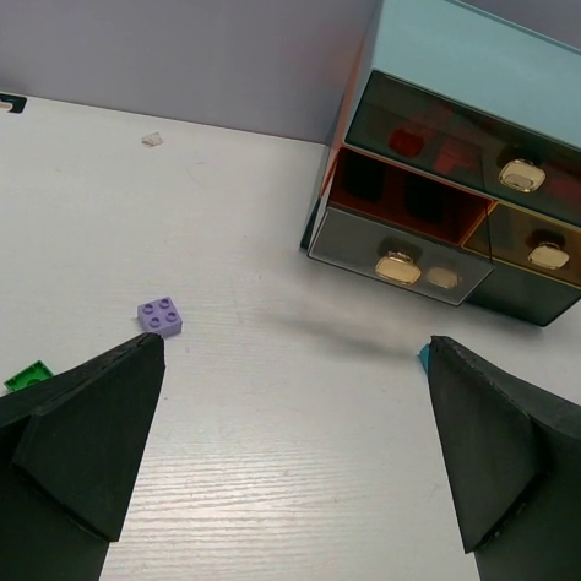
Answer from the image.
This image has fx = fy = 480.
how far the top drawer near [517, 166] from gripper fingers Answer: 36.1 centimeters.
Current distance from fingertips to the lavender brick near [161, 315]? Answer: 32.9 centimeters.
